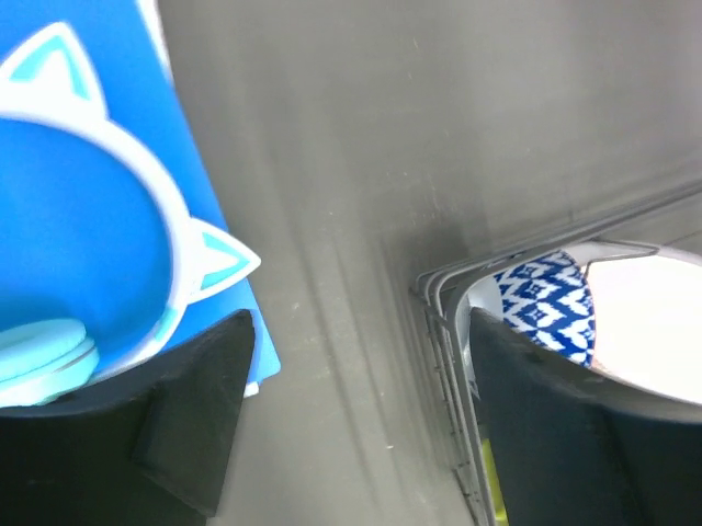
[request] What is the depth value of the point at (226,500)?
Options: 8.4 centimeters | 32.7 centimeters | 13.2 centimeters | 20.8 centimeters
[reply] 32.7 centimeters
[request] What is the depth value of the point at (358,302)?
Options: 61.8 centimeters | 33.2 centimeters
[reply] 33.2 centimeters
[request] What is the depth value of the point at (185,220)?
Options: 15.2 centimeters | 26.0 centimeters
[reply] 26.0 centimeters
[request] What is the depth value of the point at (570,25)?
Options: 58.9 centimeters | 34.6 centimeters
[reply] 34.6 centimeters
[request] What is the depth value of the point at (76,53)?
Options: 15.8 centimeters | 23.1 centimeters
[reply] 23.1 centimeters
